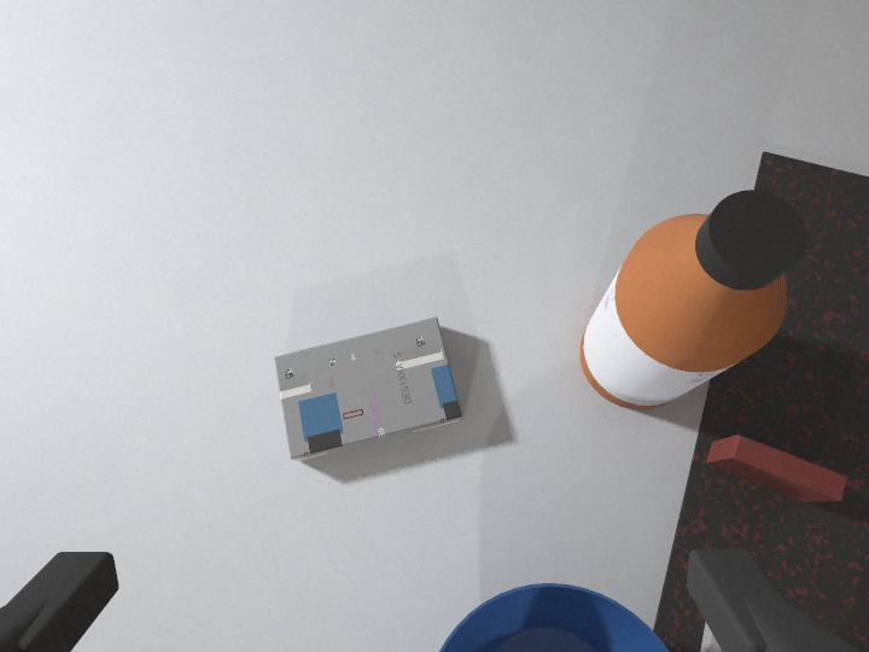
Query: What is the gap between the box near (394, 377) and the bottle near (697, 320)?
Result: Approx. 0.07m
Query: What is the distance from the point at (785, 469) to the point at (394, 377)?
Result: Approx. 0.20m
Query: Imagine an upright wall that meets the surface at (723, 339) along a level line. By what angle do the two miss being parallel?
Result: Approx. 30°
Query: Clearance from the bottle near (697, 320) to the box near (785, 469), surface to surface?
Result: Approx. 0.03m
